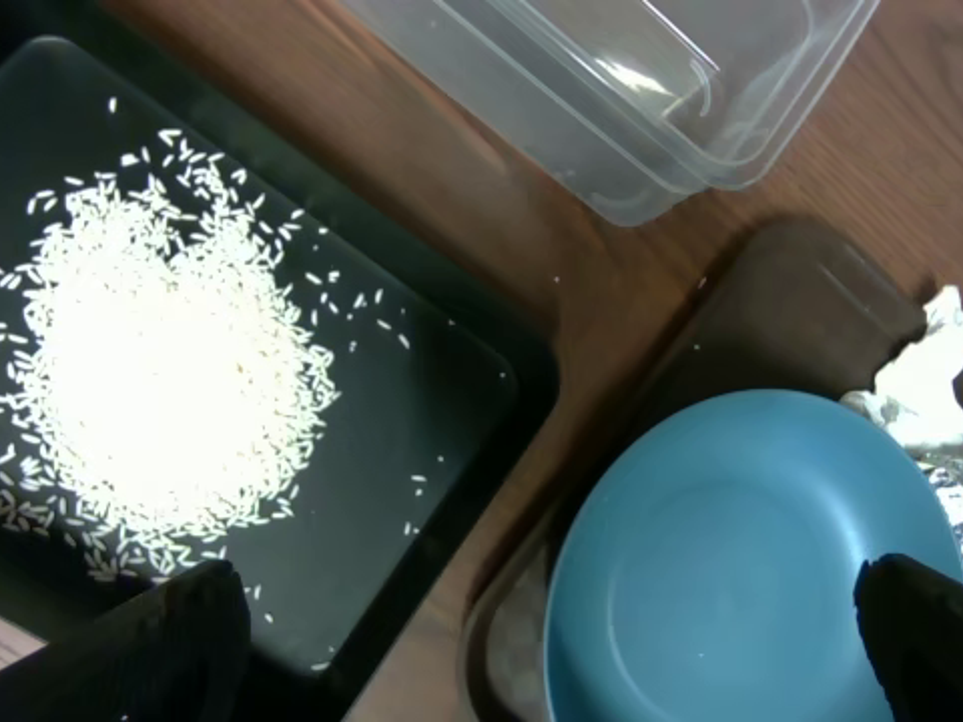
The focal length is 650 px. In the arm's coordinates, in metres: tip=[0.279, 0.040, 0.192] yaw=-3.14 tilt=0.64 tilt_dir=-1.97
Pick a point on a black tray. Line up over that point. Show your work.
Black tray: at (448, 400)
Where the gripper would land: (416, 494)
Error right in the image ≈ 0.012 m
Error up in the image ≈ 0.041 m
Image right, in the arm's axes = (cos(yaw), sin(yaw)) = (cos(-3.14), sin(-3.14)) = (-1.000, -0.002)
Image up, in the arm's axes = (-sin(yaw), cos(yaw)) = (0.002, -1.000)
Move = error right × image right + error up × image up = 0.012 × (-1.000, -0.002) + 0.041 × (0.002, -1.000) = (-0.012, -0.041) m
Target = tip + move = (0.279, 0.040) + (-0.012, -0.041) = (0.267, -0.001) m
Length of the move = √((-0.012)² + (-0.041)²) = 0.043 m
Lined up before moving (within 0.02 m)? 0.043 ≥ 0.02, so no
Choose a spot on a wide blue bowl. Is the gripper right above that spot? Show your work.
Wide blue bowl: at (765, 494)
Where the gripper would land: (416, 494)
Error right in the image ≈ 0.169 m
Error up in the image ≈ -0.001 m
Image right, in the arm's axes = (cos(yaw), sin(yaw)) = (cos(-3.14), sin(-3.14)) = (-1.000, -0.002)
Image up, in the arm's axes = (-sin(yaw), cos(yaw)) = (0.002, -1.000)
Move = error right × image right + error up × image up = 0.169 × (-1.000, -0.002) + (-0.001) × (0.002, -1.000) = (-0.169, 0.001) m
Target = tip + move = (0.279, 0.040) + (-0.169, 0.001) = (0.110, 0.041) m
Length of the move = √((-0.169)² + 0.001²) = 0.169 m
Lined up (within 0.02 m)? 0.169 ≥ 0.02, so no
